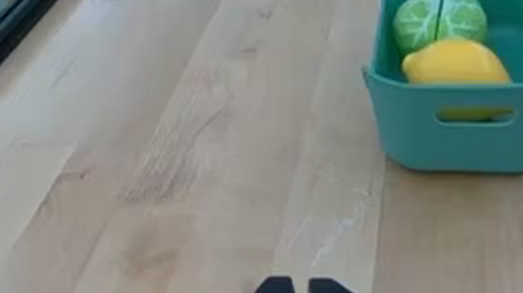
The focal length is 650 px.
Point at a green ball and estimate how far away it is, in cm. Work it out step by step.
Position in the image: (437, 15)
Edge pixels: (392, 27), (483, 11)
Size in the image = sqrt((483 - 392)^2 + (27 - 11)^2) = 92 px
Actual size: about 5.1 cm
Depth = focal length * actual size / size in the image = 650 * 5.1 / 92 = 36.0 cm
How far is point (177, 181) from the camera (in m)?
0.36
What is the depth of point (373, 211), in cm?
32.0
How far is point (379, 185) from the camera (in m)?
0.33
